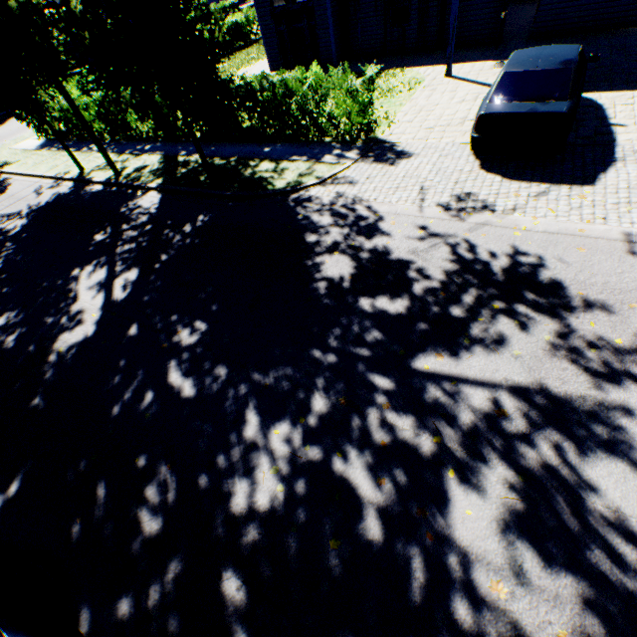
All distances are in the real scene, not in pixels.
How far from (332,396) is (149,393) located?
2.90m

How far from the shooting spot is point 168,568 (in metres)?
3.43

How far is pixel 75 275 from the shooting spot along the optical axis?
7.70 metres

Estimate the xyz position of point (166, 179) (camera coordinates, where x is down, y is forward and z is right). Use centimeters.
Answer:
(-451, 1035, -493)

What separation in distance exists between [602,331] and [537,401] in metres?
1.48

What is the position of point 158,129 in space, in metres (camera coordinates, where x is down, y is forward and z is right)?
(-7.65, 12.92, -6.48)

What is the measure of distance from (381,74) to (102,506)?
17.4 m

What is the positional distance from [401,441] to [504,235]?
14.2 ft

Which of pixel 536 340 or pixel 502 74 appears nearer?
pixel 536 340

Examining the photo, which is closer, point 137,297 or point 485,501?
point 485,501

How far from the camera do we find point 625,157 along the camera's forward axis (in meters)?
6.68

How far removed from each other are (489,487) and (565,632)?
3.67 feet

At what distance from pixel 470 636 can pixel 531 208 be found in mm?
6552

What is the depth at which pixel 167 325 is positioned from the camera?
19.4 feet

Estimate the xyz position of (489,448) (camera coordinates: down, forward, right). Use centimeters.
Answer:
(147, 361, 193)

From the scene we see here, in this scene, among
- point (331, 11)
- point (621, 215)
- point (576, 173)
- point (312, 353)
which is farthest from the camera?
point (331, 11)

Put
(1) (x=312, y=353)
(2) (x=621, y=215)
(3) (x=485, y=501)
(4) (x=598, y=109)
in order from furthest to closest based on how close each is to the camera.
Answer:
(4) (x=598, y=109)
(2) (x=621, y=215)
(1) (x=312, y=353)
(3) (x=485, y=501)

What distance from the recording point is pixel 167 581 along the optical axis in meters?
3.35

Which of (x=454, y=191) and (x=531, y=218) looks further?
(x=454, y=191)

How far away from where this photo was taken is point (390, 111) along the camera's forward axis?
10.9 metres

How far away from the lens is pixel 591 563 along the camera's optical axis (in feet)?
9.37

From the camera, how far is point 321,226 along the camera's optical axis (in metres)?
7.10

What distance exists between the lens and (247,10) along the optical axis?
2634cm
